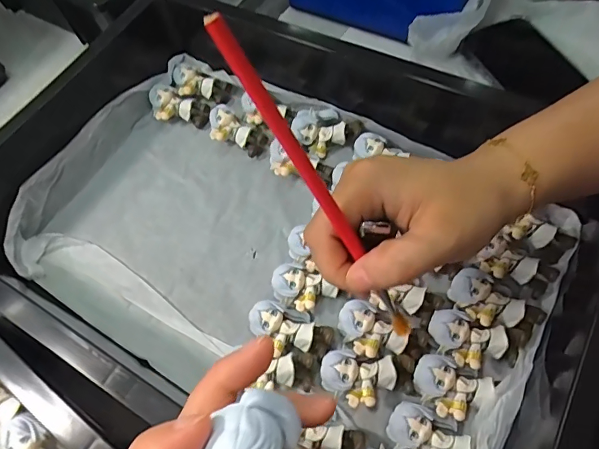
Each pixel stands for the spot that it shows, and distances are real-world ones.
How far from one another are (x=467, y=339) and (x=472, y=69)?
284 millimetres

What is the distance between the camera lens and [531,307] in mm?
312

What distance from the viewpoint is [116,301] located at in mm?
354

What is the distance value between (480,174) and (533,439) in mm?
177

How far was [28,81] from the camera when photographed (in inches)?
19.53

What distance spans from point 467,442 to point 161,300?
9.56 inches

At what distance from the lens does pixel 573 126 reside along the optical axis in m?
0.220

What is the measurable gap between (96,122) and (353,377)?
31.2 centimetres

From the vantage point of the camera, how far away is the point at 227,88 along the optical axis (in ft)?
1.443

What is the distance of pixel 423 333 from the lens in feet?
1.027

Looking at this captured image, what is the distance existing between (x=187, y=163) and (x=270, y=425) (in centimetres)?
32.7

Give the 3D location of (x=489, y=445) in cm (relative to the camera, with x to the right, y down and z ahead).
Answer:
(11.5, 13.4, 26.5)

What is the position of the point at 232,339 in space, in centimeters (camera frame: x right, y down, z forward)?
(-5.2, 8.9, 33.4)

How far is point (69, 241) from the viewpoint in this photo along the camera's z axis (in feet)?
1.264

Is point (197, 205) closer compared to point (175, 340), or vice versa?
point (175, 340)

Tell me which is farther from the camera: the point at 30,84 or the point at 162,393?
the point at 30,84

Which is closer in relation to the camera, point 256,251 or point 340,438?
point 340,438

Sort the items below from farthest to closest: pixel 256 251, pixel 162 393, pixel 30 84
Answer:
pixel 30 84, pixel 256 251, pixel 162 393

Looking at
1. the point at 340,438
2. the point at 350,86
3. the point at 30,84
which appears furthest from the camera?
the point at 30,84

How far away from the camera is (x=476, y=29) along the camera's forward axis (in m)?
0.427

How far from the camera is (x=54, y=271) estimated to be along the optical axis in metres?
0.373

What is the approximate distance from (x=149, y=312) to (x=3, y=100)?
0.327 metres

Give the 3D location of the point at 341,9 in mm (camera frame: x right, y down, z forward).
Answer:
(45, -229, 469)
